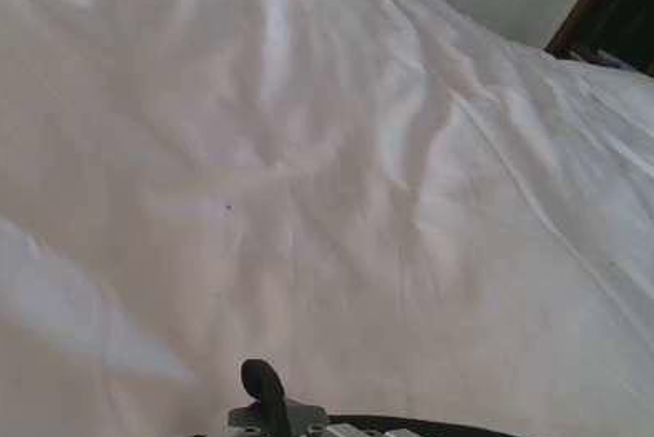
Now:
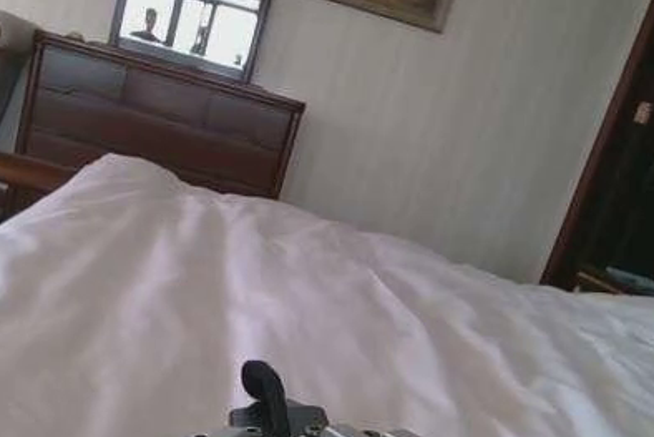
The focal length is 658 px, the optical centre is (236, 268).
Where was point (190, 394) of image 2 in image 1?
[239, 15]
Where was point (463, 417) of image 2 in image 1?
[431, 80]
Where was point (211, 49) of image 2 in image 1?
out of view
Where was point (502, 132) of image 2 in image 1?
out of view
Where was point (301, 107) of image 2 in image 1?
out of view
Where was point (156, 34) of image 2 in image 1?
out of view
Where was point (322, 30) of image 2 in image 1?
out of view
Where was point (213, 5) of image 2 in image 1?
out of view
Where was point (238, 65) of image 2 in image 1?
out of view
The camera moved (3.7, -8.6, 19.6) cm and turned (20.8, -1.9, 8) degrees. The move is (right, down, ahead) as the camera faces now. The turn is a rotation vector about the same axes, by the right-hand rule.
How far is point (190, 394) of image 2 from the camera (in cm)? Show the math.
Match in image 1: (239, 15)
Lens distortion: small
With the camera's turn undone = (239, 15) rotated by (-20.8, 1.9, -8) degrees = (243, 265)
Disparity in y = 265 - 394 = -129 px
Pixels from centre = 265 - 268 = -3 px
Depth = (focal length × move down - pixels from centre × move ahead) / disparity = (658 × (-8.6) - (-3) × 19.6) / (-129) = (-5658.8 - (-58.8)) / (-129) = -5600 / (-129) = 43.4 cm
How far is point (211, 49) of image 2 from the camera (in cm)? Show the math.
Match in image 1: out of view, so can't triangulate
Depth by eye ≈ 314.8 cm
